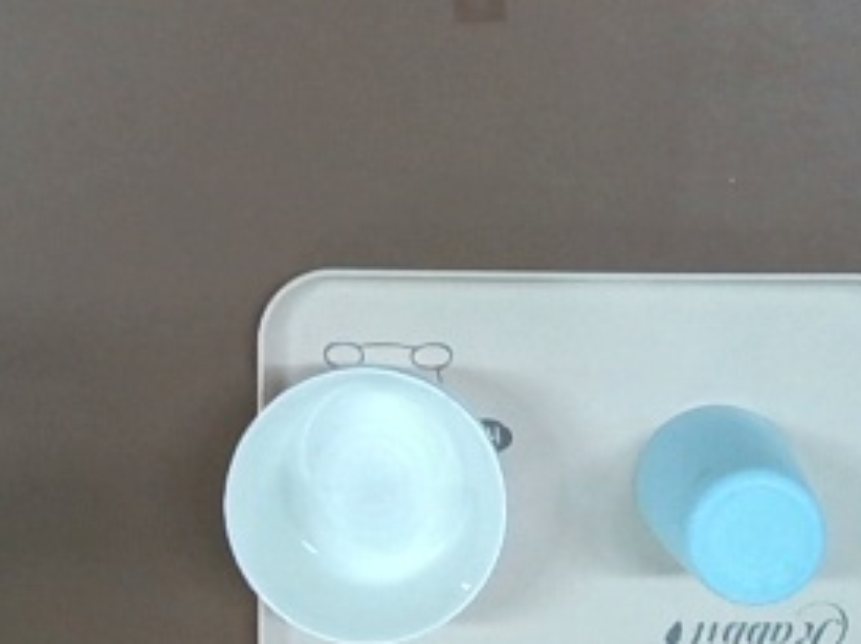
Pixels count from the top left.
For the light blue cup located at (727, 501), the width is 6.6 centimetres.
The distance from the camera to the tray is 57.0 centimetres.
